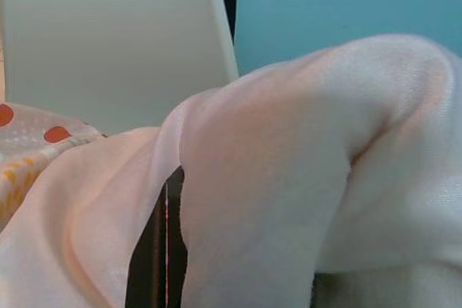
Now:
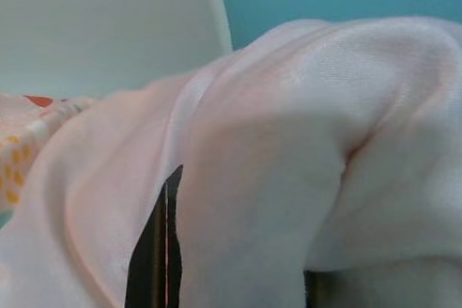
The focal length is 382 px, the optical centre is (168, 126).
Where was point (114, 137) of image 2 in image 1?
out of view
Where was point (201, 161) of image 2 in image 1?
moved
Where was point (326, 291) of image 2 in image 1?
on the gripper
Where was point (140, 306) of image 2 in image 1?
on the gripper
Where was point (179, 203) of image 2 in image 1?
on the gripper
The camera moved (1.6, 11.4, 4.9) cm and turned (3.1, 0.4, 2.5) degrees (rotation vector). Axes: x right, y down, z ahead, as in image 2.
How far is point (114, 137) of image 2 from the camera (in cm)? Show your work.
Same point in image 1: out of view, so can't triangulate
Depth ≈ 14.8 cm
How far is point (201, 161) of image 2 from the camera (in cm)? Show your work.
Same point in image 1: it moved, so can't triangulate
Depth ≈ 6.6 cm
